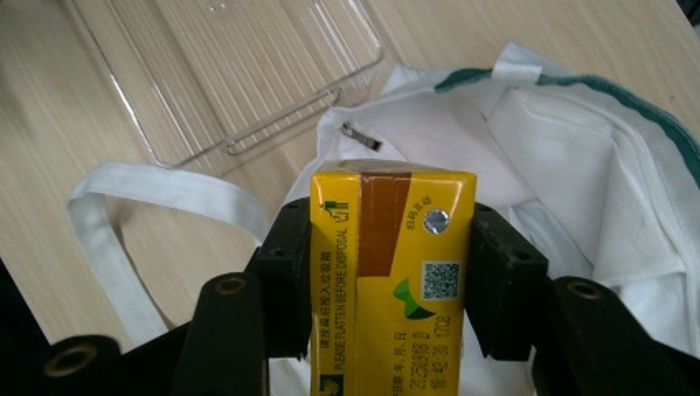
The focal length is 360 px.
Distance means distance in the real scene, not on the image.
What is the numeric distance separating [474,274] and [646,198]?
171 mm

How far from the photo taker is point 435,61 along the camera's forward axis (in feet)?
0.979

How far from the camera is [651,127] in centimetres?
19.8

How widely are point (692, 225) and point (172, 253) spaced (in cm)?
33.3

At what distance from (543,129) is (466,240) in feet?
0.573

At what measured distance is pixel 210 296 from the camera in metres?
0.064

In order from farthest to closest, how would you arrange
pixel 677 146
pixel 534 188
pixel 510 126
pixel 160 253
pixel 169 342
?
1. pixel 160 253
2. pixel 534 188
3. pixel 510 126
4. pixel 677 146
5. pixel 169 342

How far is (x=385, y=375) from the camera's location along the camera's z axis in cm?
9.0

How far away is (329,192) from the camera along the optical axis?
0.274ft

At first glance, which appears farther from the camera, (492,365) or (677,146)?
(492,365)

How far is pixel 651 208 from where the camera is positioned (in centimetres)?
19.1

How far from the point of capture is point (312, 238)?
0.086 m

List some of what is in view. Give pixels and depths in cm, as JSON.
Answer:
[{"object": "yellow juice box", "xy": [392, 273], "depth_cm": 8.6}]

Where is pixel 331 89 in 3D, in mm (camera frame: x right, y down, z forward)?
(-15, -88, 293)

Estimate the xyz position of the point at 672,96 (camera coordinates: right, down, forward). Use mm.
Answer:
(275, -86, 304)

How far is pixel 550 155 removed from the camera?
0.763 ft

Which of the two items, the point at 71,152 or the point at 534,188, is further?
the point at 71,152

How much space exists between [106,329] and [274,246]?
0.903 ft
